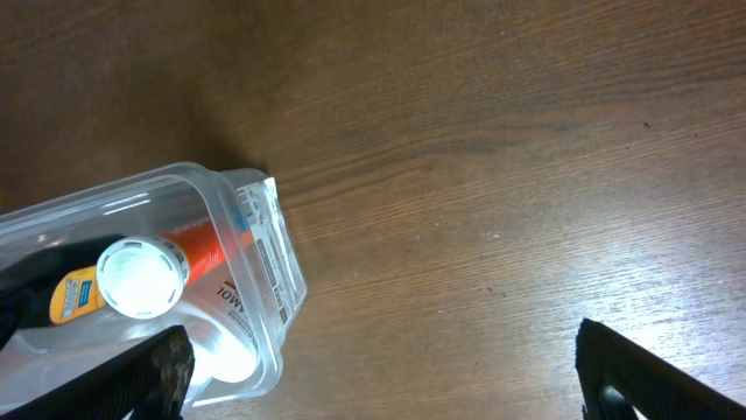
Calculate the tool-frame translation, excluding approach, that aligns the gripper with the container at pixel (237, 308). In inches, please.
Left: 3.0 inches, down: 2.7 inches.
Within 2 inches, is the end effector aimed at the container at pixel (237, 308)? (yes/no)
No.
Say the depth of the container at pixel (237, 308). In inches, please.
Around 8.4 inches.
